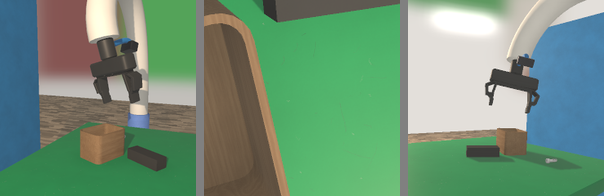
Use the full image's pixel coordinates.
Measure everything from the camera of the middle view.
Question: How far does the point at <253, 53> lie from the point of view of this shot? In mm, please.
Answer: 195 mm.

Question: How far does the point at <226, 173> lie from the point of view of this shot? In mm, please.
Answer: 277 mm.

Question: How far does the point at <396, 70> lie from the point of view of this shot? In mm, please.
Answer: 290 mm.

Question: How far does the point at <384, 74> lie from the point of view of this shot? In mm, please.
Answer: 289 mm.

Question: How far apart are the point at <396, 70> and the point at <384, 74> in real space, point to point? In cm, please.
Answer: Close to 0.6 cm.

